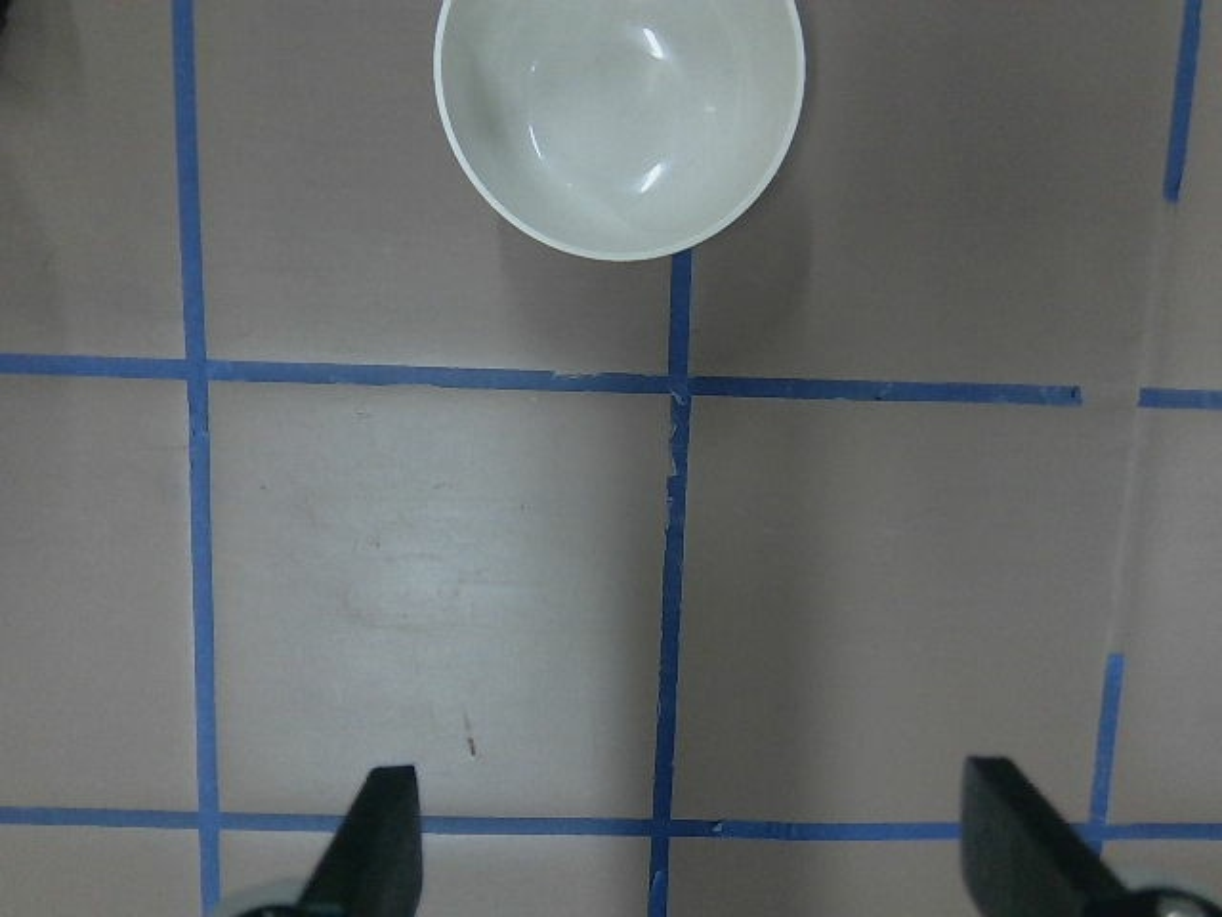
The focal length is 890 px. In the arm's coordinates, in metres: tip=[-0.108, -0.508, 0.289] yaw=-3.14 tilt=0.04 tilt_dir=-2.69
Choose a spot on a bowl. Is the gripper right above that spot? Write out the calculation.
Bowl: at (621, 128)
Going straight down, the gripper lands at: (622, 519)
Offset right in the picture ≈ 0.003 m
Offset up in the picture ≈ 0.192 m
Picture right, in the arm's axes = (cos(yaw), sin(yaw)) = (cos(-3.14), sin(-3.14)) = (-1.000, -0.002)
Picture up, in the arm's axes = (-sin(yaw), cos(yaw)) = (0.002, -1.000)
Move = offset right × picture right + offset up × picture up = 0.003 × (-1.000, -0.002) + 0.192 × (0.002, -1.000) = (-0.003, -0.192) m
New position = tip + move = (-0.108, -0.508) + (-0.003, -0.192) = (-0.111, -0.700) m
Length of the move = √((-0.003)² + (-0.192)²) = 0.192 m
Lined up (within 0.02 m)? 0.192 ≥ 0.02, so no
